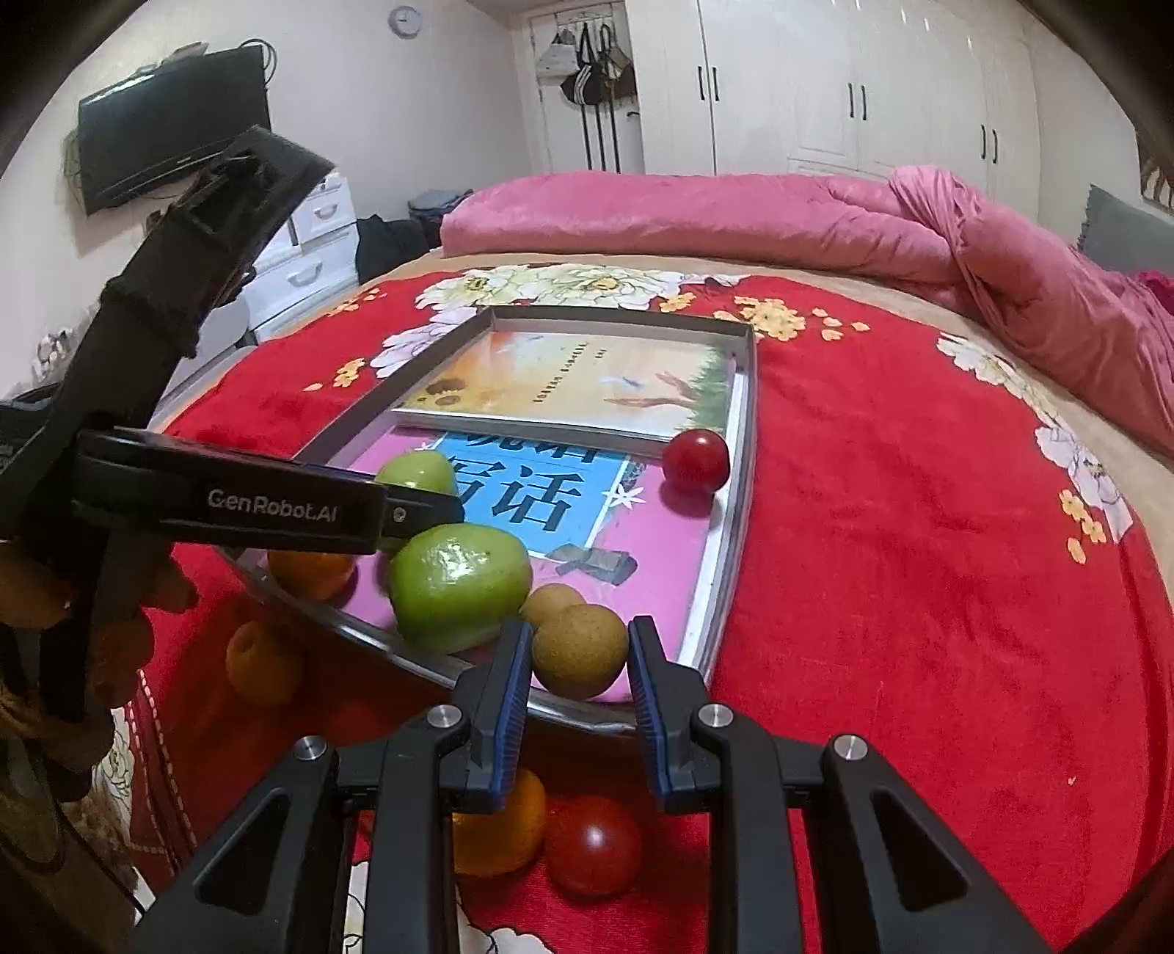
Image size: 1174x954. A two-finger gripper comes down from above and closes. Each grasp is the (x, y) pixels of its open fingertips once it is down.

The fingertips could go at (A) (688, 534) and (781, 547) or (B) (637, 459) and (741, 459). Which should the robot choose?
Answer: A

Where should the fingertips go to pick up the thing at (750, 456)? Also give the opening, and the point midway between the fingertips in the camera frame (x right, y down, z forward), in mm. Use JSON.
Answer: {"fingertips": [[704, 511], [780, 503]], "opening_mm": 36, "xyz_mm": [70, -3, 187]}

